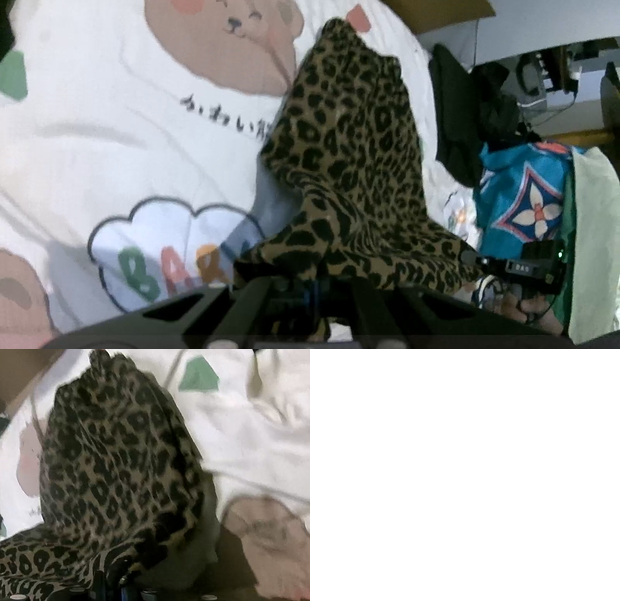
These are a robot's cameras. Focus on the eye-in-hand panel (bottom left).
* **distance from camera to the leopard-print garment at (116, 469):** 28cm
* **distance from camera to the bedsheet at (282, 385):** 21cm
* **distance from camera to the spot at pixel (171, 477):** 22cm
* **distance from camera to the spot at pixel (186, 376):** 28cm
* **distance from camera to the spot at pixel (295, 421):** 18cm
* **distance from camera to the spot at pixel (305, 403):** 18cm
